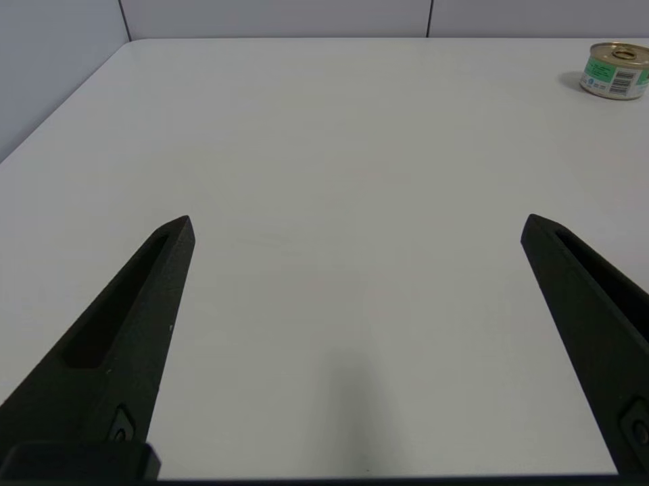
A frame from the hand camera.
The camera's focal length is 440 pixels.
Q1. Work out how far point [28, 275] is from the camera's viewpoint. (Unit: meters)
A1. about 0.249 meters

Q2. How much farther into the scene does point [368, 91] lie than point [190, 376]? (Unit: meters)
A2. about 0.244 meters

Q3. how far is point [204, 339] from point [28, 275] in real life
(Unit: meters)
A3. about 0.118 meters

